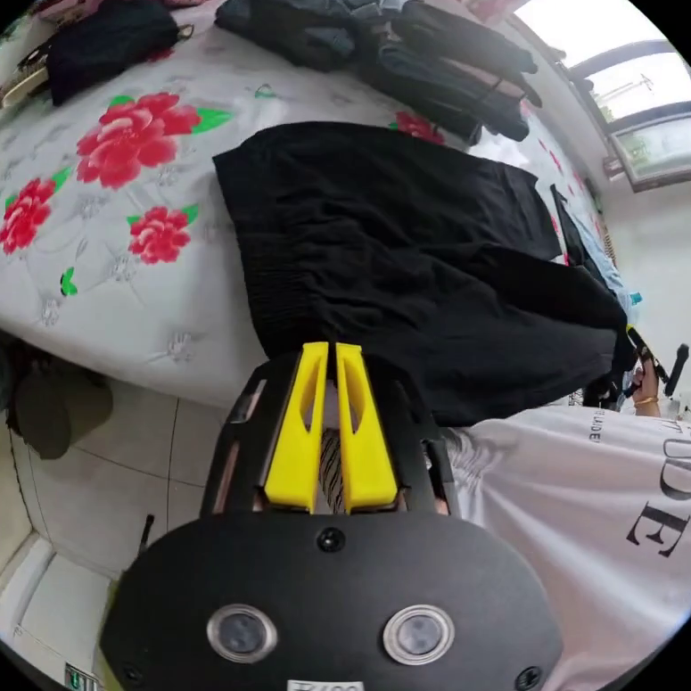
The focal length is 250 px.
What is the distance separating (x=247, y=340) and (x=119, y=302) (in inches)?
6.51

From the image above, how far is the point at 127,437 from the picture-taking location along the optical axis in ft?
2.648

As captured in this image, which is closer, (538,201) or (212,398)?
(212,398)

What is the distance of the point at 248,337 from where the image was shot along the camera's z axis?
28.0 centimetres

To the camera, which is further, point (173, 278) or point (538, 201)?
point (538, 201)

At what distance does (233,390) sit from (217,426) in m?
0.892

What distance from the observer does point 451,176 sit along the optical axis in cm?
42.4

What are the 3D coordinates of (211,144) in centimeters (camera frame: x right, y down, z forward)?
(-19.0, -29.1, 25.9)

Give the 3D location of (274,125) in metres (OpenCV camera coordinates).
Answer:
(-0.111, -0.353, 0.298)

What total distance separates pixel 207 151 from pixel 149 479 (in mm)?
1260

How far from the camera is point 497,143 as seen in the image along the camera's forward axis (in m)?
0.574

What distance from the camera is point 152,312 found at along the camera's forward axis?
0.233m

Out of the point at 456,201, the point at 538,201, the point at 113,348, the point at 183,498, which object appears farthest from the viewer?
the point at 183,498

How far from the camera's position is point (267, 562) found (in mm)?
40

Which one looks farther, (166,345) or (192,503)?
(192,503)

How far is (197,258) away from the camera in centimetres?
25.8

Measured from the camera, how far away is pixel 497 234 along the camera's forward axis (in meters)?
0.472

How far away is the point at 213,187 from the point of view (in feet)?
0.872

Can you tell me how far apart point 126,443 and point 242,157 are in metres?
1.214

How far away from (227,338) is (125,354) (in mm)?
129

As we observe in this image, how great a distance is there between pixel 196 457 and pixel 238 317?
101.1 cm

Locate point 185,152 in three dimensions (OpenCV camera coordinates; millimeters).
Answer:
(-224, -274, 244)

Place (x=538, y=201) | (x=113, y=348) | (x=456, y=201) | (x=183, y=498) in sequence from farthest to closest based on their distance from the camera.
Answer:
(x=183, y=498), (x=538, y=201), (x=456, y=201), (x=113, y=348)
